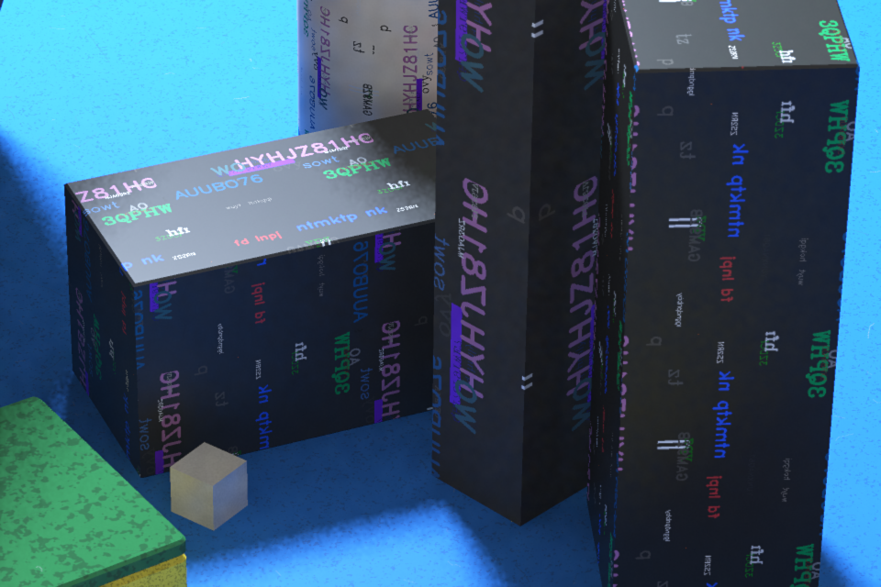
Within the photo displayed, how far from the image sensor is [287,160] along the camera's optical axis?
1288 mm

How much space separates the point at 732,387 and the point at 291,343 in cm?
17.4

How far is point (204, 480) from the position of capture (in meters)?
1.232

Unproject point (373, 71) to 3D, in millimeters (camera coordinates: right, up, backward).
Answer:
(-23, 76, -1326)

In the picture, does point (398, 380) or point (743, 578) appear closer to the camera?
point (743, 578)

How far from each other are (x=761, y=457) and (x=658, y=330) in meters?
0.057

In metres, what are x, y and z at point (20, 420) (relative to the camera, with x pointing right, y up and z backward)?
(-0.133, -0.040, -1.233)

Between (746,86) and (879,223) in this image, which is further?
(879,223)

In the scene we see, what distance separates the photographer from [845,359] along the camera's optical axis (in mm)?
1327

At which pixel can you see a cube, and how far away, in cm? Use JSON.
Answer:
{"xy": [208, 486], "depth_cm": 123.1}

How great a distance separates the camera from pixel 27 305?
1.349 meters

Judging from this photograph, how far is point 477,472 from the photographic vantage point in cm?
124.7

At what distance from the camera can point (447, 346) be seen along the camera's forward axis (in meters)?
1.233

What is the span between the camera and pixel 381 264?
1.257m

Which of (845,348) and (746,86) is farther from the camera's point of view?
(845,348)

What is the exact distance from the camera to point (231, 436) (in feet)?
4.160

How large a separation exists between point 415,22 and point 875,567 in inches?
9.67

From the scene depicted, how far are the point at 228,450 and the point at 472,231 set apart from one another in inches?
4.97
